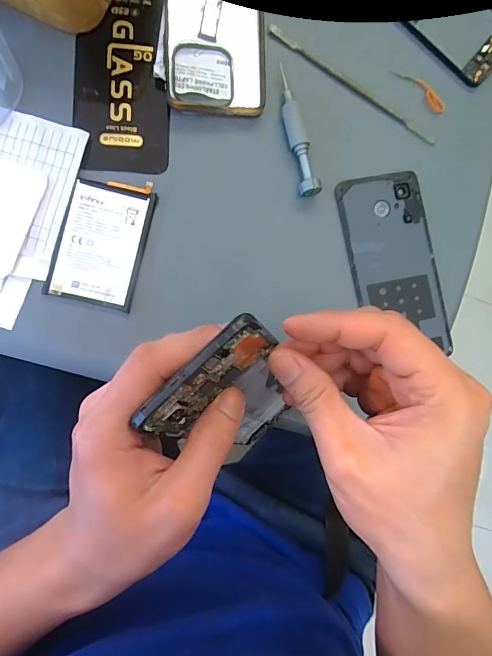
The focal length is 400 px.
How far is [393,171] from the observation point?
34.4 centimetres

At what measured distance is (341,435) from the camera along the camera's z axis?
18.3 centimetres

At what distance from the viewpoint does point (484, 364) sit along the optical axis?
1.262 meters

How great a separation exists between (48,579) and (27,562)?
1.8 cm

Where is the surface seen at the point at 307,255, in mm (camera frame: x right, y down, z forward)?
(52, -61, 340)

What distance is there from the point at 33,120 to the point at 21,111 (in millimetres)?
11

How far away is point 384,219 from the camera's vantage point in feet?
1.121

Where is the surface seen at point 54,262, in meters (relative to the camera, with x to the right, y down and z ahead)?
(-0.144, -0.049, 0.302)

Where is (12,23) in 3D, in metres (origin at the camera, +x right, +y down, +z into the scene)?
(-0.182, -0.237, 0.314)

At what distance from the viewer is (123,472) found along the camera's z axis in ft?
0.591

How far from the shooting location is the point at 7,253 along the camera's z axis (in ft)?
0.977

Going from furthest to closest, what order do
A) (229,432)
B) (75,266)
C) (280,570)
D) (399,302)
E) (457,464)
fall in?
(280,570)
(399,302)
(75,266)
(229,432)
(457,464)

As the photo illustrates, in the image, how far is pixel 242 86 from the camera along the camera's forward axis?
0.333 m

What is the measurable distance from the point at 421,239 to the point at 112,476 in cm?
30.1

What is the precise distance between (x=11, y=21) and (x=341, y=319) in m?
0.352

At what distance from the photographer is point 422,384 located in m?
0.170

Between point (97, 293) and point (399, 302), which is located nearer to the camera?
point (97, 293)

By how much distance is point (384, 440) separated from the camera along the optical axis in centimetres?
17.7

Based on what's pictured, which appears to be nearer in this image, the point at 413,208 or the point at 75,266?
the point at 75,266

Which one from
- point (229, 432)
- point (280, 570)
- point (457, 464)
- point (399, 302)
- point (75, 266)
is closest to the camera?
point (457, 464)

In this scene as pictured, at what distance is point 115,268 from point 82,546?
0.625ft

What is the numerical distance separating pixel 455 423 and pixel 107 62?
13.95 inches

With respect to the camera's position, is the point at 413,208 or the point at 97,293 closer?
the point at 97,293
